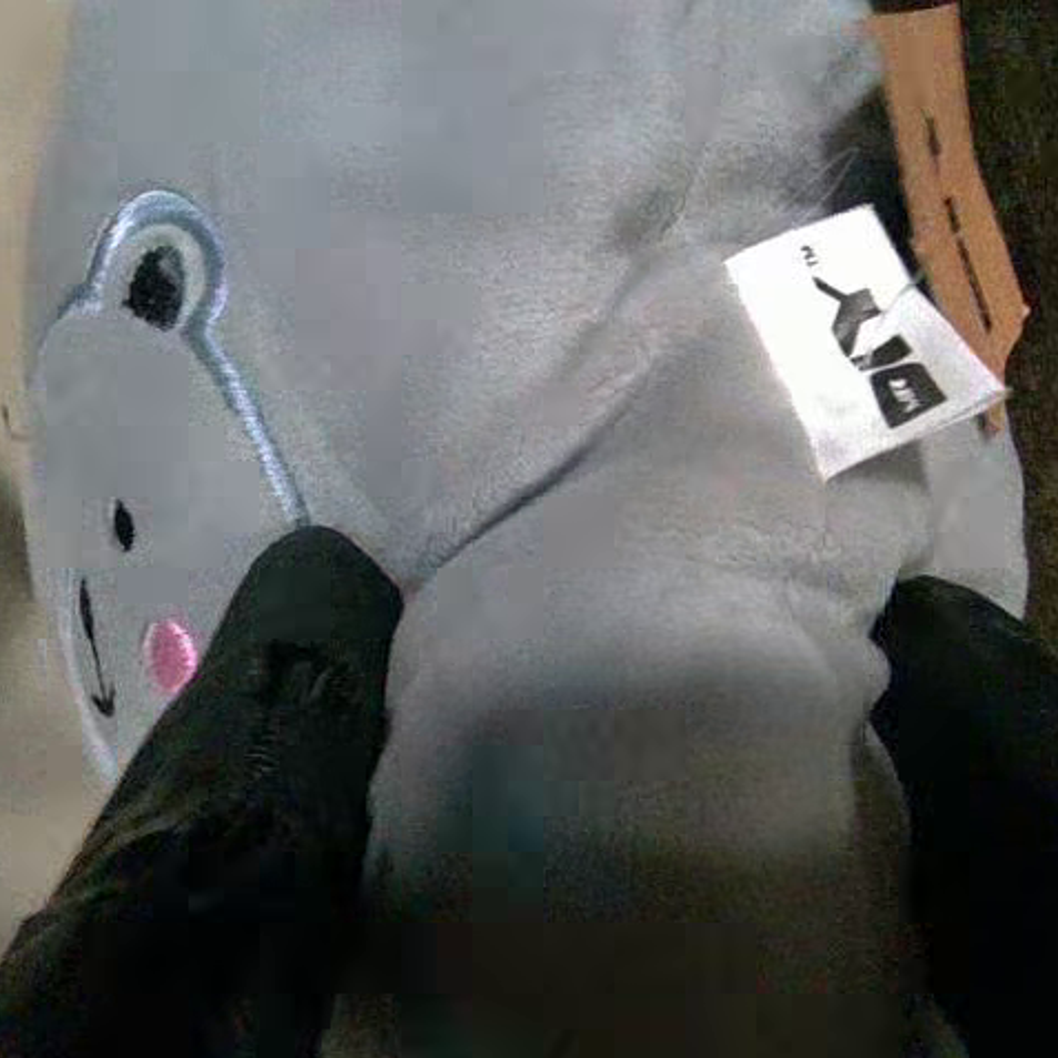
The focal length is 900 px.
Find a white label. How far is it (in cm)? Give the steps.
Location: (866, 333)
Endpoints: (814, 222), (916, 438)
Size in pixels = √((916 − 814)² + (438 − 222)²) = 239 px
Physical size ≈ 2.4 cm
Depth = focal length × physical size ÷ size in pixels = 900 × 2.4 ÷ 239 = 9.0 cm
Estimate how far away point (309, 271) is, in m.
0.099
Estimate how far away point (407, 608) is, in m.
0.085
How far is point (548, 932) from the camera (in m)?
0.063
